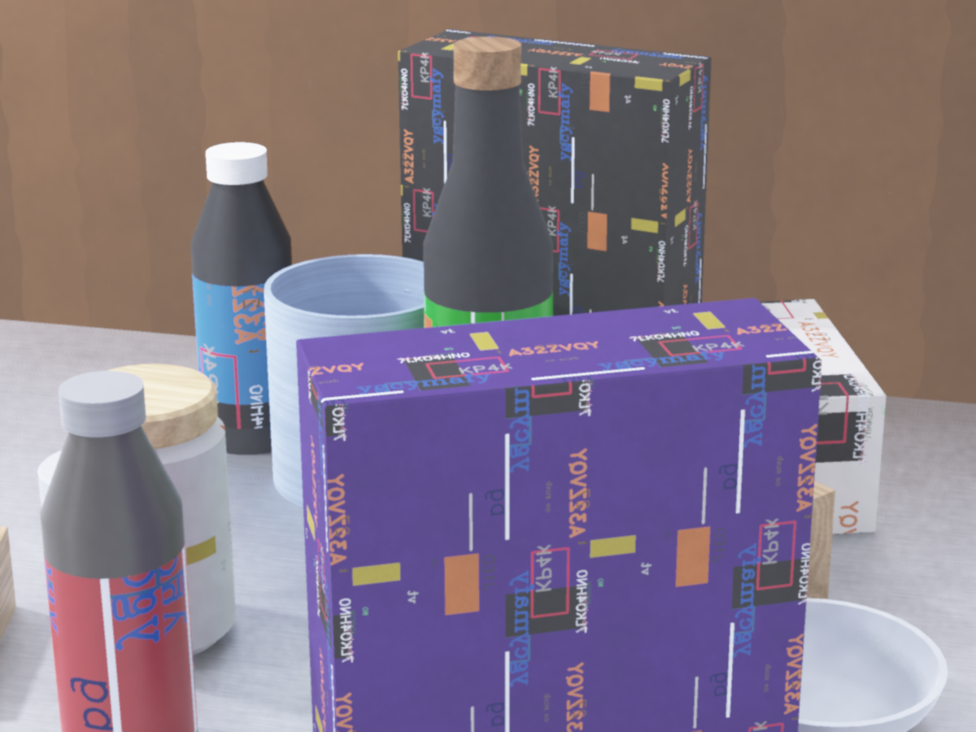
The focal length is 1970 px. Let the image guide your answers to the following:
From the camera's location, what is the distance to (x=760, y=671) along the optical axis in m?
0.670

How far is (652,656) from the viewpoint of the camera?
65.7 centimetres

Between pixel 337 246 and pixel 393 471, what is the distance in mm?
813

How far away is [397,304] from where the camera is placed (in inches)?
39.72

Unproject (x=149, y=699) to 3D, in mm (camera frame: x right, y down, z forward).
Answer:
(-125, 123, 726)

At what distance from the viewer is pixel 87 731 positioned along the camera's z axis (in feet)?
2.397

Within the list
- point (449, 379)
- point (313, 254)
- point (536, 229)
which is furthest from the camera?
point (313, 254)

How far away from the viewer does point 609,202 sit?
0.982 m

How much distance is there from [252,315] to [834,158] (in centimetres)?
47.5

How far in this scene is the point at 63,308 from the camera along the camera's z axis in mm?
1482

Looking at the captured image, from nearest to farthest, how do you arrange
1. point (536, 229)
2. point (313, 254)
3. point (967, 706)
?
point (967, 706) → point (536, 229) → point (313, 254)

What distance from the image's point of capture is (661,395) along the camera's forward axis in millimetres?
622

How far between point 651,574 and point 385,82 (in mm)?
767

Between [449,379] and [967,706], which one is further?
[967,706]

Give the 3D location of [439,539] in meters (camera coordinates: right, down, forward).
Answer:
(-0.015, 0.055, 0.622)

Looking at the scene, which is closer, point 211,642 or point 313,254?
point 211,642

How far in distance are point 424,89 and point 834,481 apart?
0.287 metres

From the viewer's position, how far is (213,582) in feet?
2.714

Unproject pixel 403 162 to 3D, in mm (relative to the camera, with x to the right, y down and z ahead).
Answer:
(-44, -106, 1027)

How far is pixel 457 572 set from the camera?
62.8cm

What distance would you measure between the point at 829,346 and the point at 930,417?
0.419 ft

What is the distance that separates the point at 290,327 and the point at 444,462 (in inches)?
13.22

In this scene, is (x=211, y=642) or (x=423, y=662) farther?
(x=211, y=642)
